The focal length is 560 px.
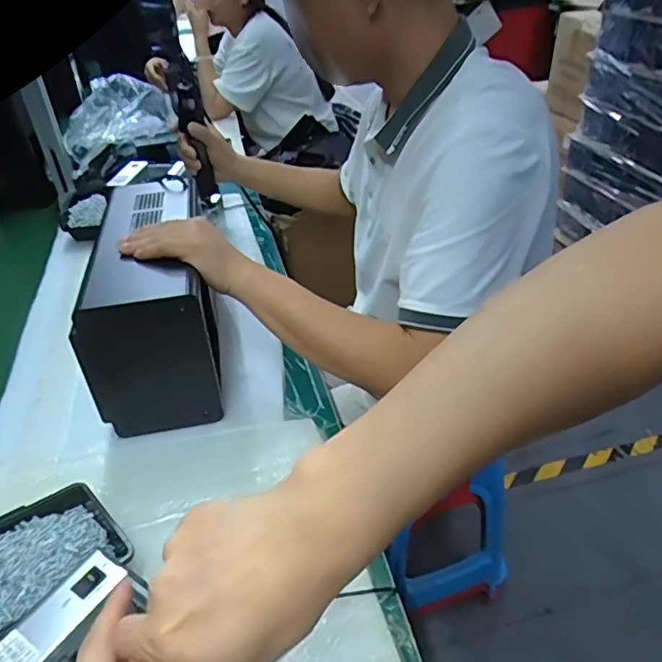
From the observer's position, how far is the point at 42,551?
0.52m

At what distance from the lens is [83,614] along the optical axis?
1.230 ft

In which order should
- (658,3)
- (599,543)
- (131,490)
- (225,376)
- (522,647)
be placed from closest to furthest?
(131,490)
(225,376)
(522,647)
(599,543)
(658,3)

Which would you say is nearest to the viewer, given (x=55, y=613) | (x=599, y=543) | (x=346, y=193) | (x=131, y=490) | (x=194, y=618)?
(x=194, y=618)

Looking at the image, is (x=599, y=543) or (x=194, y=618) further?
(x=599, y=543)

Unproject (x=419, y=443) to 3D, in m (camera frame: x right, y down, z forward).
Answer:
(0.040, 0.051, 0.252)

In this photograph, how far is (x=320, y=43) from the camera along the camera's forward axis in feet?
2.45

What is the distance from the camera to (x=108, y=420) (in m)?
0.67

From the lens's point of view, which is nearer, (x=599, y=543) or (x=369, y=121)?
(x=369, y=121)

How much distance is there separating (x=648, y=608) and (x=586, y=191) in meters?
1.48

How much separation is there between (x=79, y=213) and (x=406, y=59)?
75.2 centimetres

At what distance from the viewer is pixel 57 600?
38.0 centimetres

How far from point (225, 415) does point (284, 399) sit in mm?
80

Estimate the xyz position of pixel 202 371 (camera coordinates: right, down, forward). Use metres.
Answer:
(-0.153, 0.049, 0.665)

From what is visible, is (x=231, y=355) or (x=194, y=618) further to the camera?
(x=231, y=355)

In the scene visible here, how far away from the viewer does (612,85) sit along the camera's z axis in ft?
7.01

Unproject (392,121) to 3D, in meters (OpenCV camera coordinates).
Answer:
(0.078, -0.269, 0.714)

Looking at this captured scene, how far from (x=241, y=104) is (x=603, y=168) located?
1328 millimetres

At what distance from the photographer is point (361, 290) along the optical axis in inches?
37.99

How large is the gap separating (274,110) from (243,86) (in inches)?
5.34

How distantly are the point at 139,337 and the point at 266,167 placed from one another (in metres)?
0.55

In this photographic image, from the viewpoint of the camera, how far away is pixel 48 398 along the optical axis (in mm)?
752

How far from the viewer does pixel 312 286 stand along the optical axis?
1.37 meters
